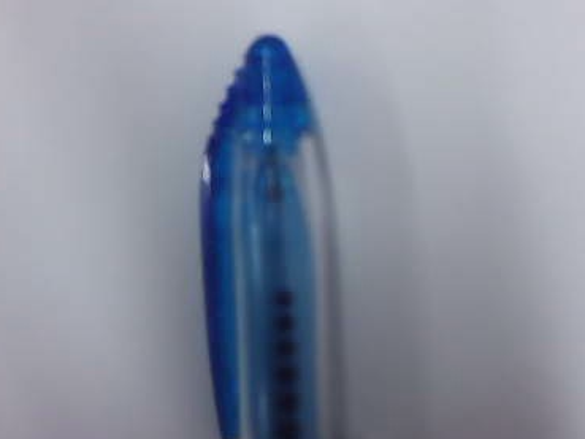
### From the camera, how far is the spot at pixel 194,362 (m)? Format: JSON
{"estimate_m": 0.10}

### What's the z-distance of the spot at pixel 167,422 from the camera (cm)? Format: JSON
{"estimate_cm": 10}

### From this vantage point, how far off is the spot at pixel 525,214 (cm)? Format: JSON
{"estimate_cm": 9}

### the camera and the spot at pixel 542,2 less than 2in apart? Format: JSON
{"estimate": false}

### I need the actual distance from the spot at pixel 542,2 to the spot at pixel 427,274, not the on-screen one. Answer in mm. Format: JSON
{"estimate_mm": 36}

